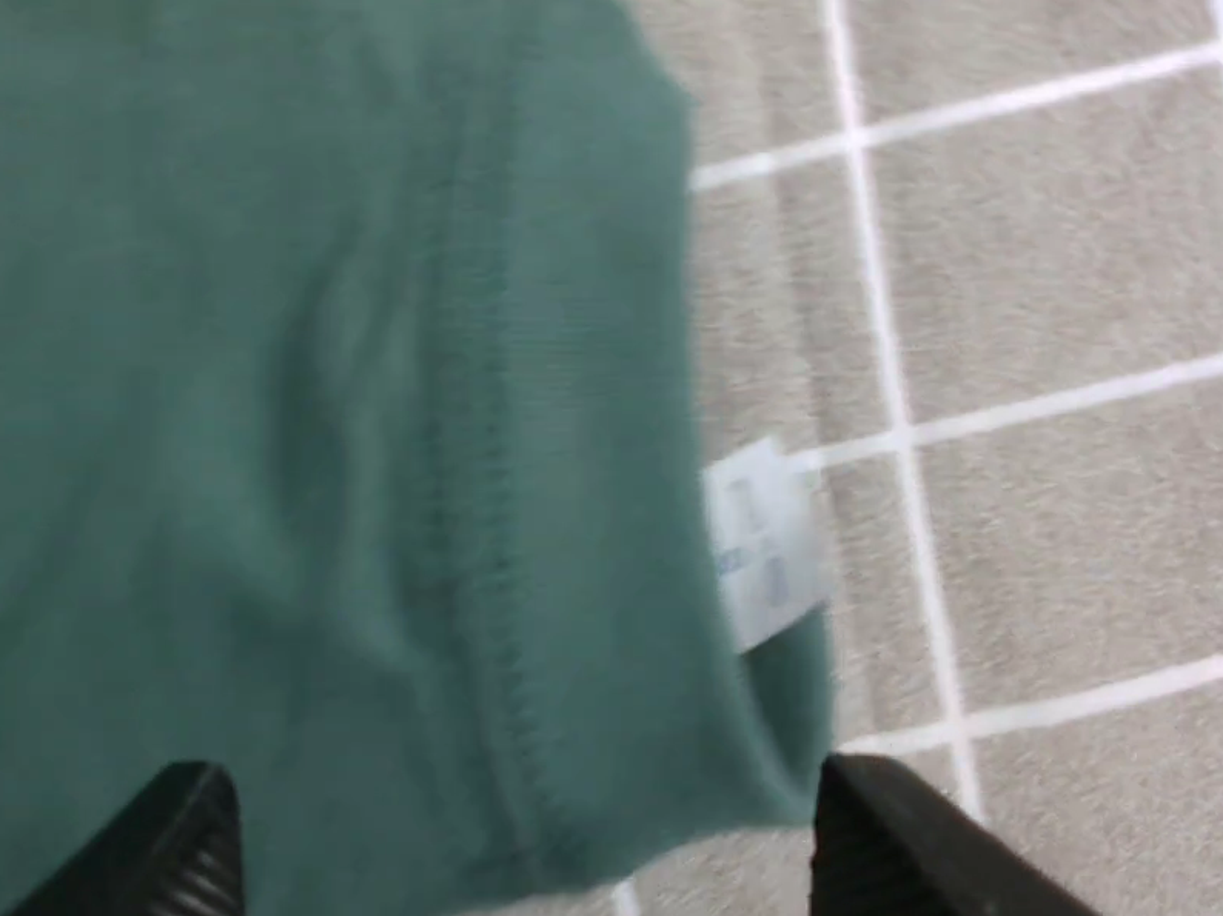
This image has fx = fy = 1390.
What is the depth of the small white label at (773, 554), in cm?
18.3
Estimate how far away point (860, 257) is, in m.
0.184
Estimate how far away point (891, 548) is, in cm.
18.7
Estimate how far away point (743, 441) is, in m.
0.186
